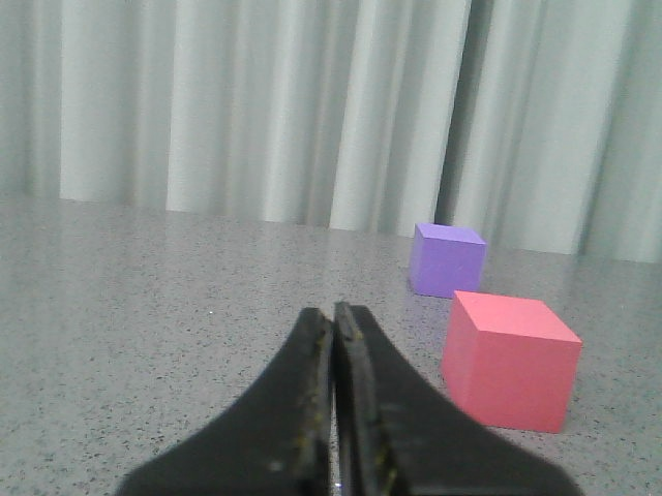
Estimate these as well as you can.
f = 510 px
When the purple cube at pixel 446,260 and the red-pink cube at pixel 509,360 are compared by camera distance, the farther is the purple cube.
